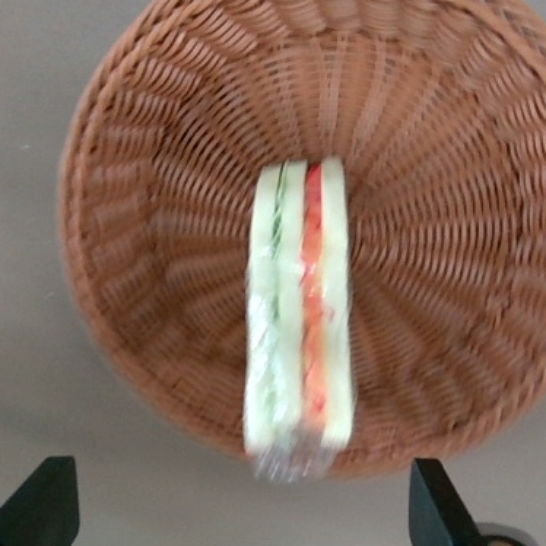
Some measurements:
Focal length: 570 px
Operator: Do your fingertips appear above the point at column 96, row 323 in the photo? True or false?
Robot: False.
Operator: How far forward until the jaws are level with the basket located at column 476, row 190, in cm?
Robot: About 17 centimeters.
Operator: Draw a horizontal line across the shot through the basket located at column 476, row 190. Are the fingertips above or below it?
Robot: Below.
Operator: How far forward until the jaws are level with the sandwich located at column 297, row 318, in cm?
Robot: About 11 centimeters.
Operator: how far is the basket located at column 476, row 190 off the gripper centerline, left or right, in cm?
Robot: Right: 12 centimeters.
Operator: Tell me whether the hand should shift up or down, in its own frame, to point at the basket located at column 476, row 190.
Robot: Up.
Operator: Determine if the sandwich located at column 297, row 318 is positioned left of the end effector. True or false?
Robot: False.
